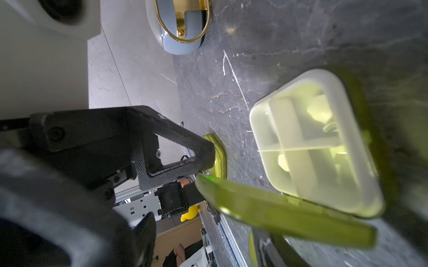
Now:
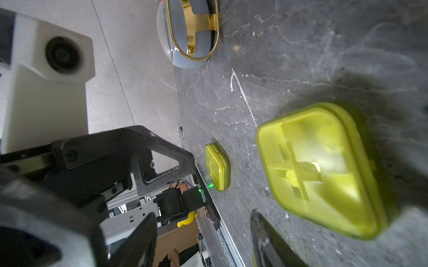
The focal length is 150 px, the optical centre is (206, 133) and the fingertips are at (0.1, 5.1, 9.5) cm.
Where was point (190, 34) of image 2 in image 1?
[180, 16]
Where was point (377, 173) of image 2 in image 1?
[373, 146]
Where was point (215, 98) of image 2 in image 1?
[209, 85]
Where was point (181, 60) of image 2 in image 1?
[172, 45]
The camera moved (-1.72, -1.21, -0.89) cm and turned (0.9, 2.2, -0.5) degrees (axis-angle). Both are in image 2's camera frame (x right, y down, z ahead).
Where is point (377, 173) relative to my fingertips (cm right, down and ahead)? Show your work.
In image 1: (373, 146)
Lens distortion: small, but non-square pixels can throw off triangulation
Depth by eye ~ 8.1 cm
Right of the camera ~ 9.2 cm
Down from the camera ~ 2.0 cm
Offset = (right, down, depth) - fingertips = (9.2, 2.0, 8.1) - (0.1, 5.1, 9.5) = (9.1, -3.1, -1.4) cm
Would the fingertips close on that exact spot? no
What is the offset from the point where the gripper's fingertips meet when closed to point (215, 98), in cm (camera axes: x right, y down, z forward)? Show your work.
In image 1: (209, 85)
Lens distortion: small
Corrected for the turn = (209, 85) rotated by (-0.9, -2.2, 0.5) degrees = (204, 88)
Disparity in x = 204 - 215 = -11 px
Pixels from centre = 204 - 206 = -2 px
Depth = (focal length * move right - pixels from centre * move ahead) / disparity = (150 * (-1.72) - (-2) * (-0.89)) / (-11) = (-258 - 1.78) / (-11) = -259.78 / (-11) = 23.6 cm
Right of the camera ~ 1.4 cm
Down from the camera ~ -5.2 cm
Offset = (right, down, depth) - fingertips = (1.4, -5.2, 23.6) - (0.1, 5.1, 9.5) = (1.3, -10.3, 14.1) cm
Would the fingertips close on that exact spot? no
